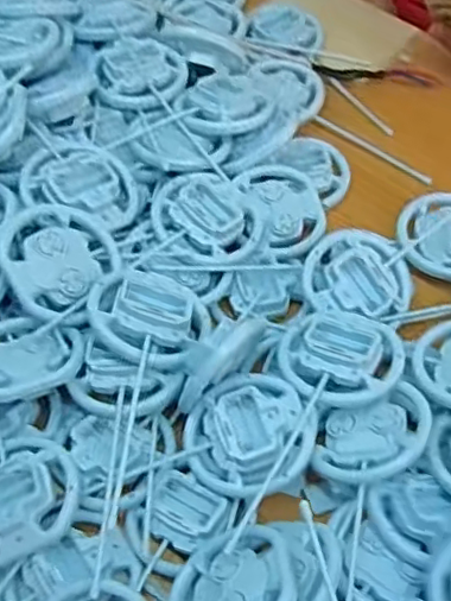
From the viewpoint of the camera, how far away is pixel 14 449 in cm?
55.4

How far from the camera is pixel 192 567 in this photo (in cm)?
49.0

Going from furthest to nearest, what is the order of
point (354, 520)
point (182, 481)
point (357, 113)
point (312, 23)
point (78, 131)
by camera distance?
1. point (312, 23)
2. point (357, 113)
3. point (78, 131)
4. point (182, 481)
5. point (354, 520)

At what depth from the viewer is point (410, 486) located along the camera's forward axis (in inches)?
20.09

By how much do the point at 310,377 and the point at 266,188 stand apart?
0.798 ft

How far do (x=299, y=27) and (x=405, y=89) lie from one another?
15.9 centimetres

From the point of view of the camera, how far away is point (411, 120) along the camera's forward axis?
85.0 centimetres

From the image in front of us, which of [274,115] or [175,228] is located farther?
[274,115]

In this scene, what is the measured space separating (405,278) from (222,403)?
23.0 centimetres

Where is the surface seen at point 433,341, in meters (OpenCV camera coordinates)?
(0.185, 0.036, 0.600)

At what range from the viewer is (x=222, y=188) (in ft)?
2.296

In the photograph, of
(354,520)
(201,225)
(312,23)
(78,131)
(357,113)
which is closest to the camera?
(354,520)

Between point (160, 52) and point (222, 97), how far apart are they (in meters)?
0.102

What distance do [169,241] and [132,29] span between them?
0.318 m

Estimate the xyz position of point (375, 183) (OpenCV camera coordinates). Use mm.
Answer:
(168, -126, 790)

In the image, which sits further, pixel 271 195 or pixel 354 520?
pixel 271 195

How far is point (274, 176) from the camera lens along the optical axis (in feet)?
2.451

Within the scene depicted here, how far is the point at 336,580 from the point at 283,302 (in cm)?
28.6

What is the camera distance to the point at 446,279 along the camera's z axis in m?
0.685

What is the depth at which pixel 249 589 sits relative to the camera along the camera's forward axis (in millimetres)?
442

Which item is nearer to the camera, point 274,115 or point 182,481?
point 182,481

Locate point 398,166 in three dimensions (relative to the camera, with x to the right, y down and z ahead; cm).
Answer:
(19.6, -14.6, 80.2)

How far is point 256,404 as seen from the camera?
0.535 m
